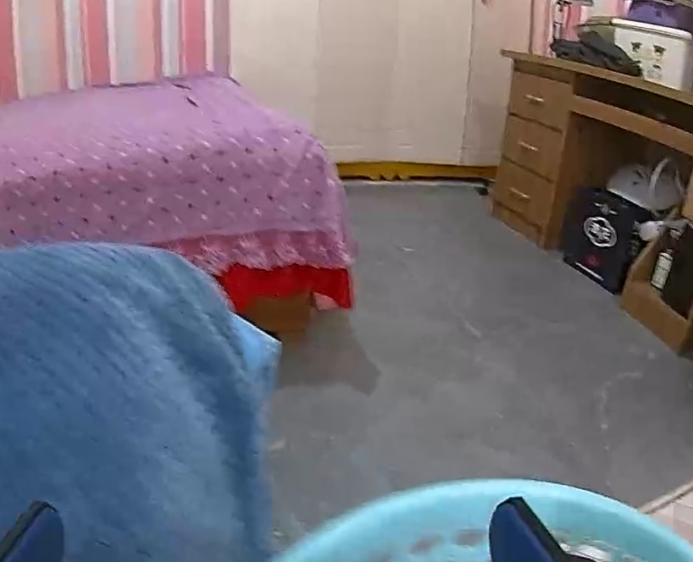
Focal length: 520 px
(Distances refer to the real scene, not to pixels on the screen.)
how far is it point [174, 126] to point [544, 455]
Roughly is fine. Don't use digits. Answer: one hundred one centimetres
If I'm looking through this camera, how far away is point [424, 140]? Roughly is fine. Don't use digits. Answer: two hundred fifty-nine centimetres
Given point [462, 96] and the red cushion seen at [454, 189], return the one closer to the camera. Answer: no red cushion visible
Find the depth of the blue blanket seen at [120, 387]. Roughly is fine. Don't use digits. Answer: twenty-six centimetres
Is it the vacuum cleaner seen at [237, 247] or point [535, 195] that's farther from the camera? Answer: not in the image
